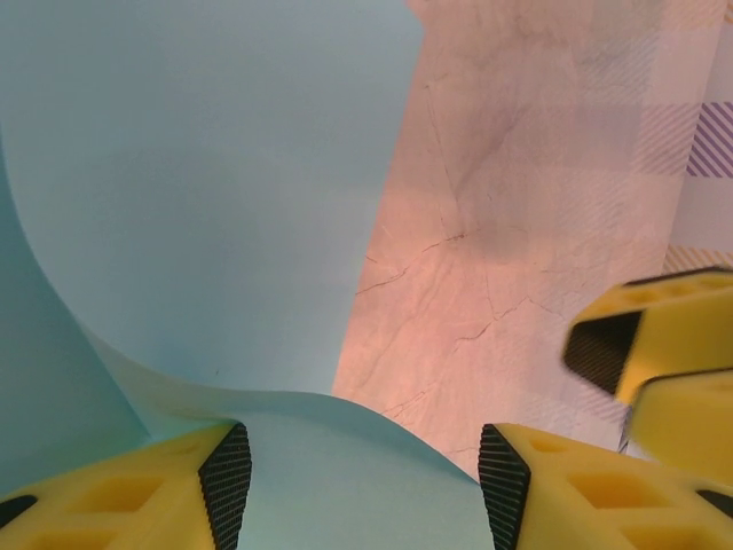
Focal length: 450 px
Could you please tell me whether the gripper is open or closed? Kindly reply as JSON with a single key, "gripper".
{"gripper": "open"}
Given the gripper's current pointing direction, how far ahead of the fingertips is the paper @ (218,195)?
around 0.025 meters
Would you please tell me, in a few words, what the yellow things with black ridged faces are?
The gripper's fingers
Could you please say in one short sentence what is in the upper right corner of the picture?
It is a surface with a plaid pattern that includes purple stripes.
